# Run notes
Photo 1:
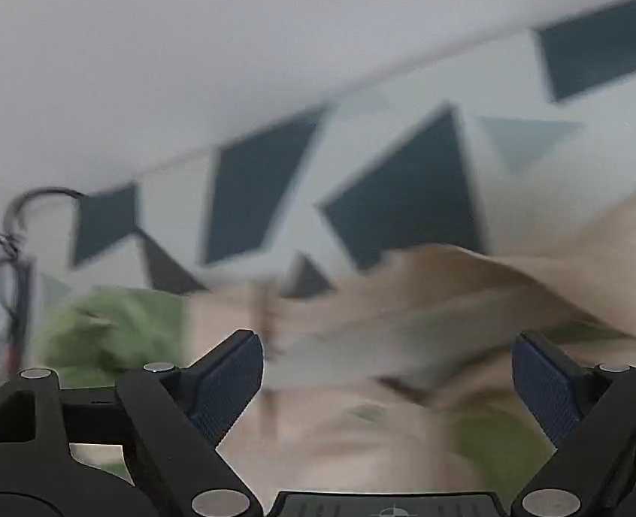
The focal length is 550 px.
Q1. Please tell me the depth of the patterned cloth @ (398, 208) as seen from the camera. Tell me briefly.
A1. Roughly 0.335 m.

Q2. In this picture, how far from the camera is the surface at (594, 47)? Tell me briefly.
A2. Somewhere near 0.315 m.

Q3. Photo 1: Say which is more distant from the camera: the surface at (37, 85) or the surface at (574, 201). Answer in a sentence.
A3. I'd go with the surface at (37, 85).

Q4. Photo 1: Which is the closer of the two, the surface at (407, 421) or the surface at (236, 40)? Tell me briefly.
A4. the surface at (407, 421)

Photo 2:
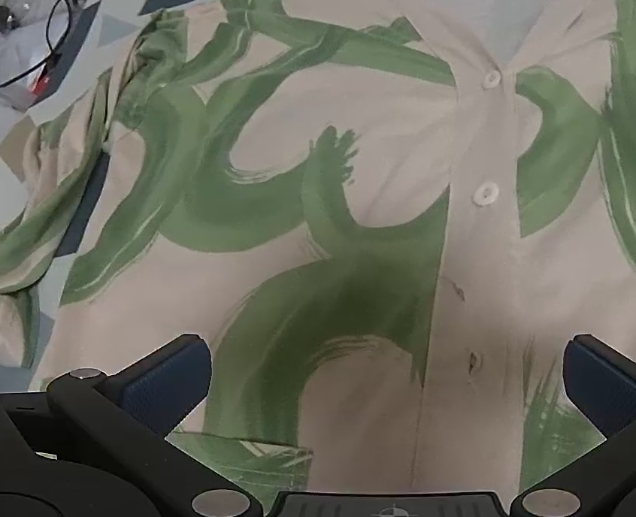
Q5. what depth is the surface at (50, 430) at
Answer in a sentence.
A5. It's roughly 0.085 m from the lens.

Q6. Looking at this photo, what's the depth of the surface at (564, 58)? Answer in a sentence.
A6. I'd say 0.326 m.

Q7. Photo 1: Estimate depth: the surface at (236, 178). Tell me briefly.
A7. Around 0.438 m.

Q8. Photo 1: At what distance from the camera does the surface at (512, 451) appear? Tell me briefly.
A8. Around 0.214 m.

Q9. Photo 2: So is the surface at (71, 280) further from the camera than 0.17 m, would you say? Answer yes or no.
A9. Yes.

